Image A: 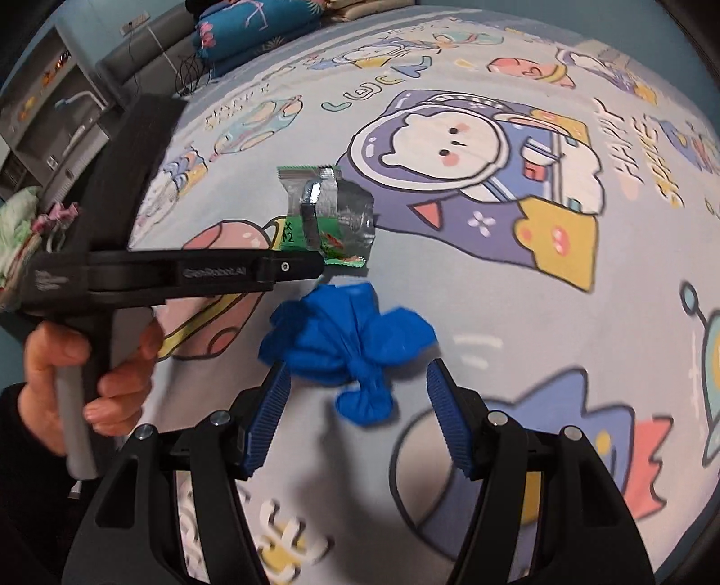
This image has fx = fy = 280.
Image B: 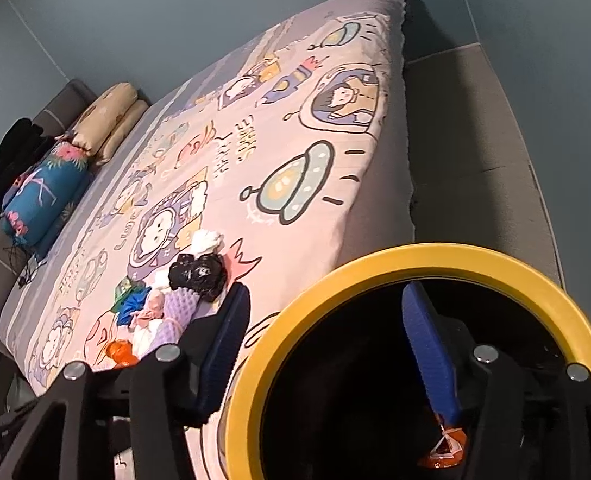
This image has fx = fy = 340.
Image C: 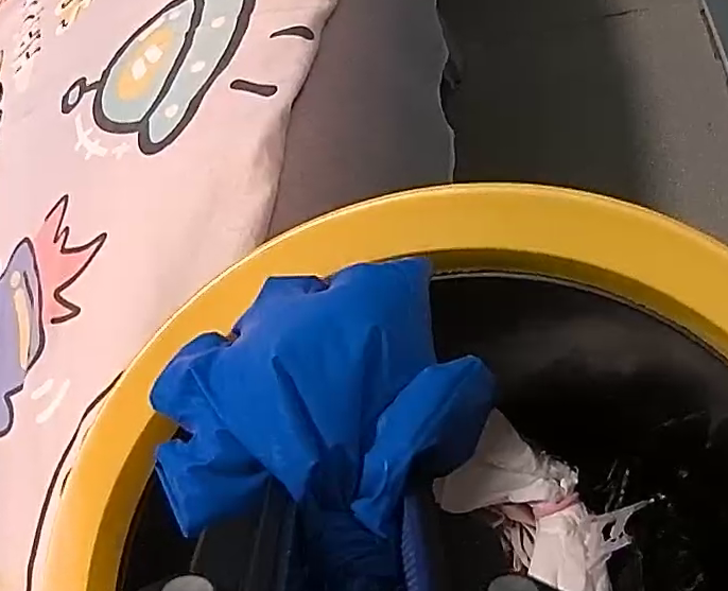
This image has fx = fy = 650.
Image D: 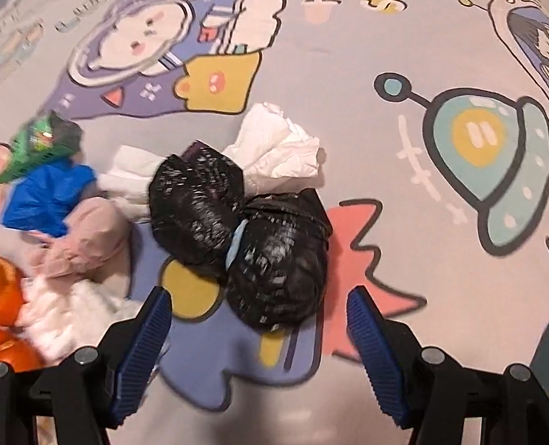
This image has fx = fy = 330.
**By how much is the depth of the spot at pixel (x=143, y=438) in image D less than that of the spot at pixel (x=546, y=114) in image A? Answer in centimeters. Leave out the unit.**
6.5

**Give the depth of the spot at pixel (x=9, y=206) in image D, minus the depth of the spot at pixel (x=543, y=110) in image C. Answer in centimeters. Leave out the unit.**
-61.9

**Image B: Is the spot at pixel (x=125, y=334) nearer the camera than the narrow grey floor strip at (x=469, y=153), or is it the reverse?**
spot at pixel (x=125, y=334)

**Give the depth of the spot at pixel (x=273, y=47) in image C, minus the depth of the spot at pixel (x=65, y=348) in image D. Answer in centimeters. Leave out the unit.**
19.6

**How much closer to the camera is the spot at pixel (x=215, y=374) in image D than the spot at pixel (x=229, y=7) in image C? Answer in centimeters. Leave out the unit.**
23.3

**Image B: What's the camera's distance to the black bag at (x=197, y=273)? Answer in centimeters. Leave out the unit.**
45.0

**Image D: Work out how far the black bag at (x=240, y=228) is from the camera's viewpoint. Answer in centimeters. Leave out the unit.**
16.8

